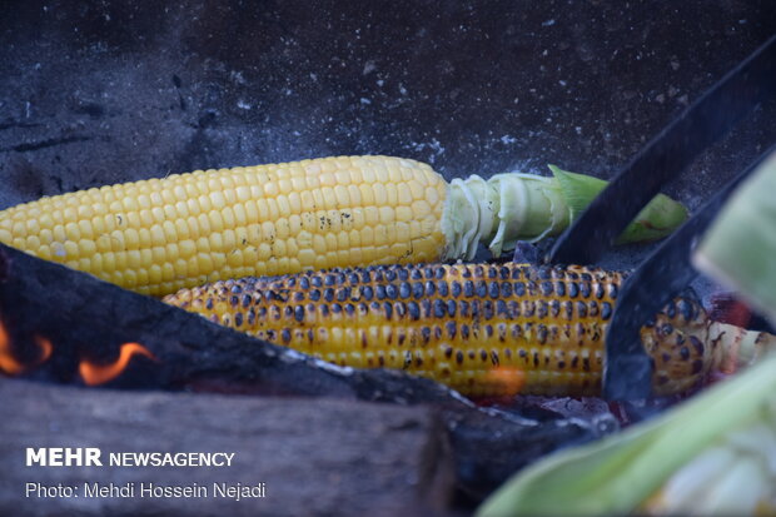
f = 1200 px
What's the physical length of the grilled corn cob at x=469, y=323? 0.199 m.
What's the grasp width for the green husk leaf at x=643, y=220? 0.026 m.
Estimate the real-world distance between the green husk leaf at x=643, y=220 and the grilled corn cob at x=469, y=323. 0.128 m.
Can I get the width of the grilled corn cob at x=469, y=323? 0.041 m.
